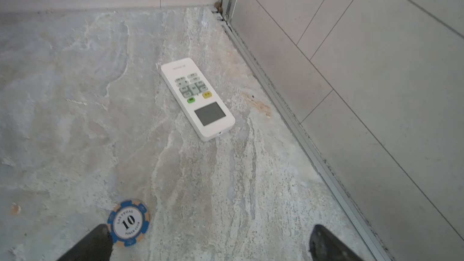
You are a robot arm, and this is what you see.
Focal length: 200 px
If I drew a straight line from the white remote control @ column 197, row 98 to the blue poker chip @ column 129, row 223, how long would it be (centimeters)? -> 16.7 centimeters.
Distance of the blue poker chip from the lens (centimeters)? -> 20.9 centimeters.
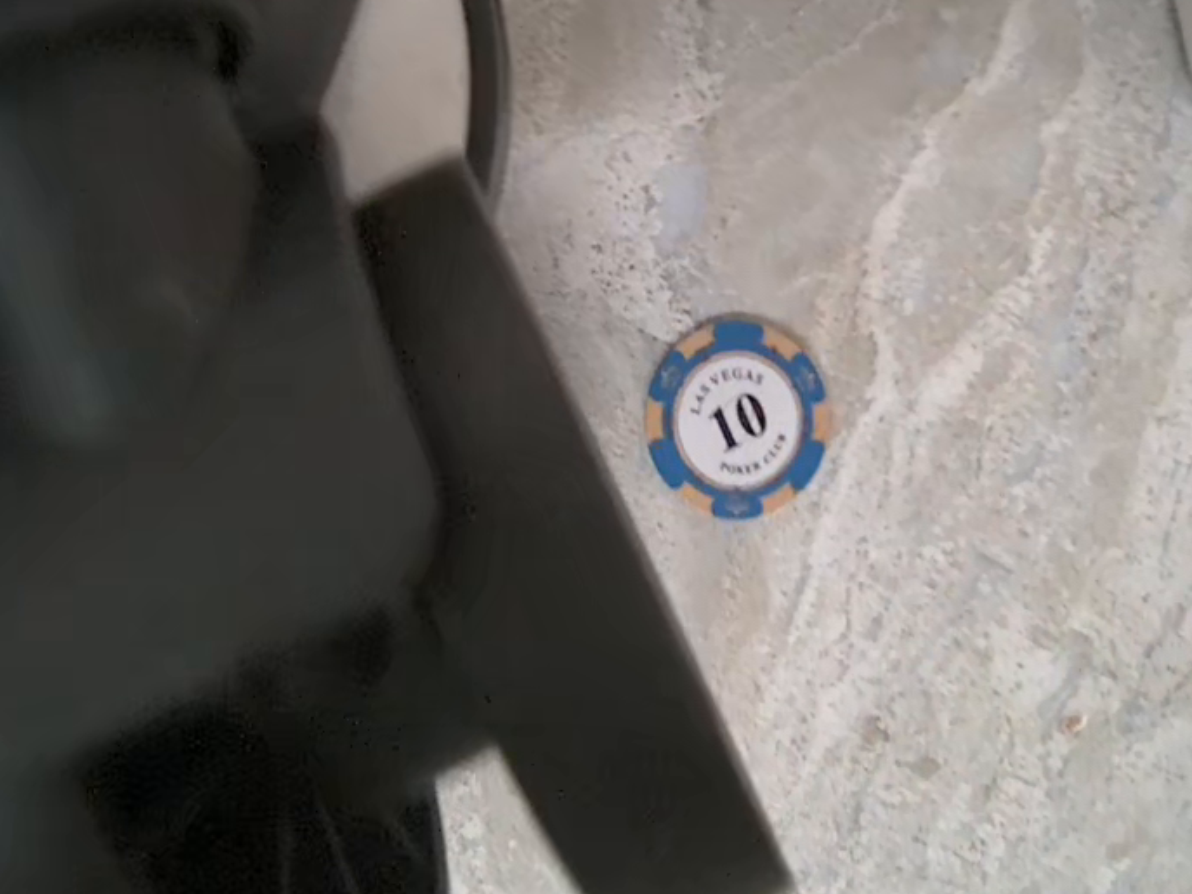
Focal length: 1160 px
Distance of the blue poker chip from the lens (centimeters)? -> 25.6 centimeters.
